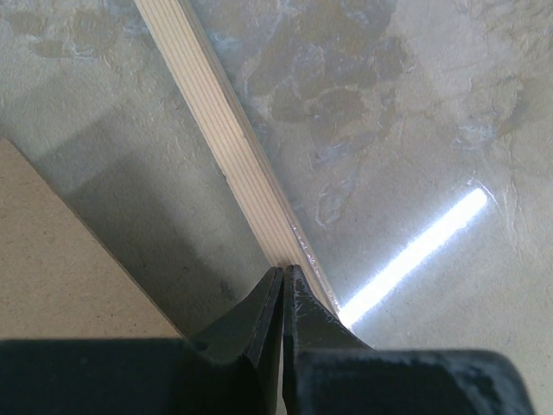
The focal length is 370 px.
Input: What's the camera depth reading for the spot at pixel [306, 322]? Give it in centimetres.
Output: 8.7
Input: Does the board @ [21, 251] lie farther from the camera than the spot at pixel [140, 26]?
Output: Nope
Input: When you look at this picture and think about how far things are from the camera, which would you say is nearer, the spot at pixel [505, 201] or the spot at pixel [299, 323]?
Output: spot at pixel [299, 323]
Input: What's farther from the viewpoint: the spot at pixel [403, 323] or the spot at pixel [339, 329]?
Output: spot at pixel [403, 323]
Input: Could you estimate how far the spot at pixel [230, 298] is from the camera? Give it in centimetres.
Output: 17.0
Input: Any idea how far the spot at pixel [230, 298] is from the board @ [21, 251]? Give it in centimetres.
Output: 8.3
